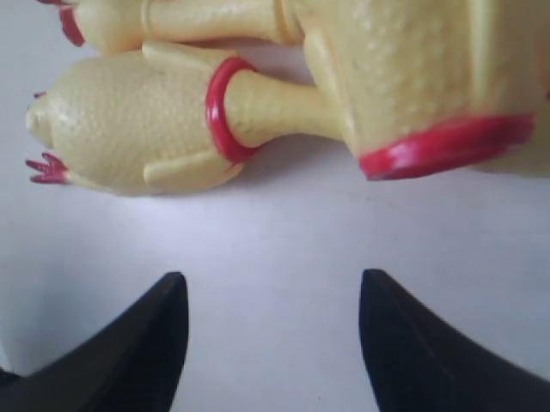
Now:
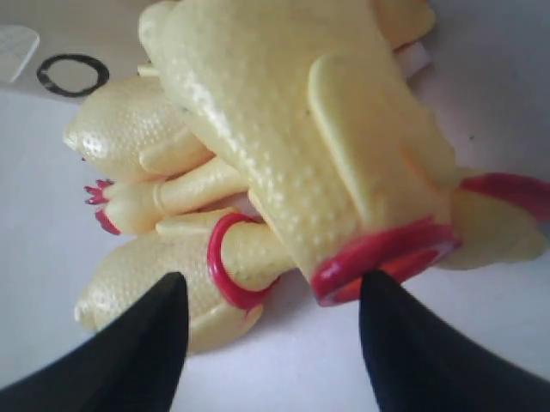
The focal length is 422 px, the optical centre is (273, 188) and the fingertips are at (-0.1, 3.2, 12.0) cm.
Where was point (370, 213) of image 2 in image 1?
[486, 92]
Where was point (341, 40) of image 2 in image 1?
out of view
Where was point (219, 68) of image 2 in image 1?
out of view
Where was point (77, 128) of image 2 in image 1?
out of view
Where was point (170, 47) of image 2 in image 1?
out of view
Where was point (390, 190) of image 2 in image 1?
[514, 73]
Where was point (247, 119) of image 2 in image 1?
out of view
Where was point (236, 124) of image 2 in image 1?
out of view
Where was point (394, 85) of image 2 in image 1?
out of view
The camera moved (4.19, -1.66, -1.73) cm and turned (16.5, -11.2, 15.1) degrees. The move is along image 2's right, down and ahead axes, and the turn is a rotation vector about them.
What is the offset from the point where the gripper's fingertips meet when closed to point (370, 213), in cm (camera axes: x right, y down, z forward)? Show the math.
Same point in image 1: (486, 92)
Lens distortion: small
With the camera's turn undone = (486, 92) rotated by (-16.5, 11.2, -15.1) degrees = (568, 143)
Parallax in x = 568 − 370 = 198 px
Pixels from centre = 568 − 273 = 295 px
Depth = (focal length × move right − pixels from centre × move ahead) / parallax = (422 × 4.19 − 295 × (-1.73)) / 198 = (1768.18 − (-510.35)) / 198 = 2278.53 / 198 = 11.5 cm
Right of the camera = (x − centre x) × depth / focal length = (370 − 273) × 11.5 / 422 = 2.6 cm
Down from the camera = (y − centre y) × depth / focal length = (213 − 188) × 11.5 / 422 = 0.7 cm
Offset = (right, down, depth) − fingertips = (2.6, 0.7, 11.5) − (-0.1, 3.2, 12.0) = (2.7, -2.5, -0.5) cm
Is that point where the fingertips would close? no
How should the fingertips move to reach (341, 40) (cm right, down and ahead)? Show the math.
Same point in image 1: out of view, so can't triangulate
Depth by eye ≈ 12.9 cm
Right of the camera = (x − centre x) × depth / focal length = (341 − 273) × 12.9 / 422 = 2.1 cm
Down from the camera = (y − centre y) × depth / focal length = (40 − 188) × 12.9 / 422 = -4.5 cm
Offset = (right, down, depth) − fingertips = (2.1, -4.5, 12.9) − (-0.1, 3.2, 12.0) = (2.2, -7.7, 0.9) cm
Is that point where the fingertips would close? no
